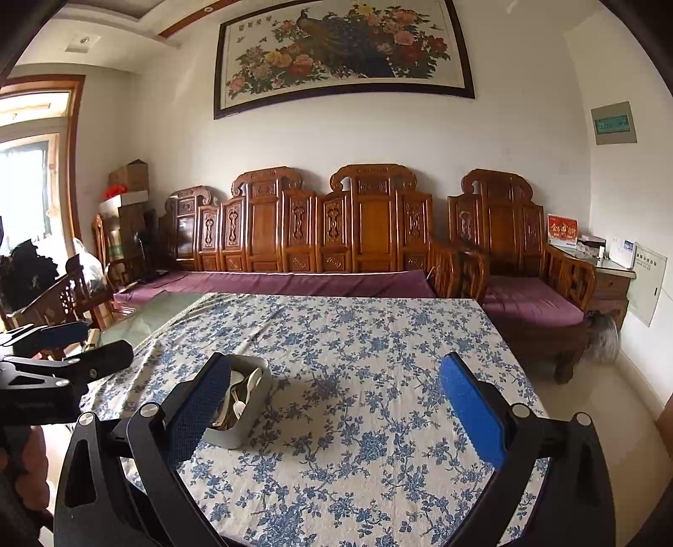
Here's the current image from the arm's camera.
Operator: which is nearer, point (231, 152) or the tray located at (246, 415)
[a] point (231, 152) [b] the tray located at (246, 415)
Robot: b
Operator: How far does the tray located at (246, 415) sit from point (231, 152)?
[a] 11.1 ft [b] 1.6 ft [c] 3.1 ft [d] 5.8 ft
Robot: d
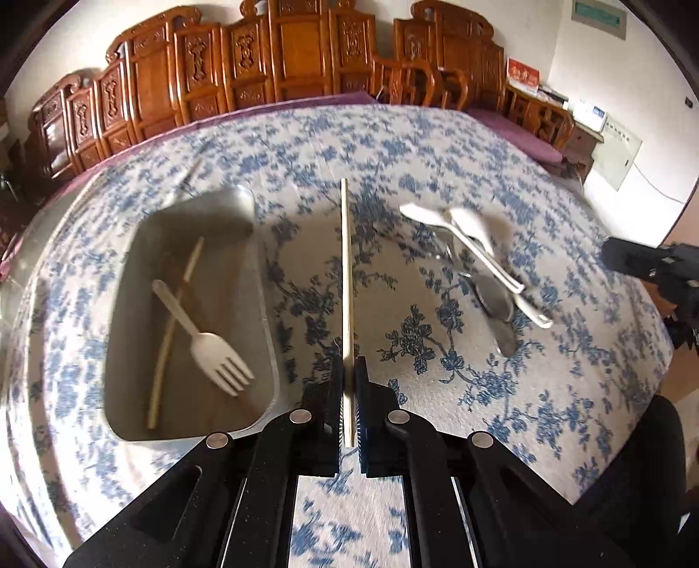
Operator: which is nearer, the white spoons located at (468, 236) or the pale fork located at (205, 337)
[a] the pale fork [b] the white spoons
Robot: a
Operator: How far does the white spoons located at (468, 236) sit from the pale fork located at (205, 337)?
[a] 2.6 ft [b] 1.5 ft [c] 0.8 ft [d] 0.5 ft
Robot: c
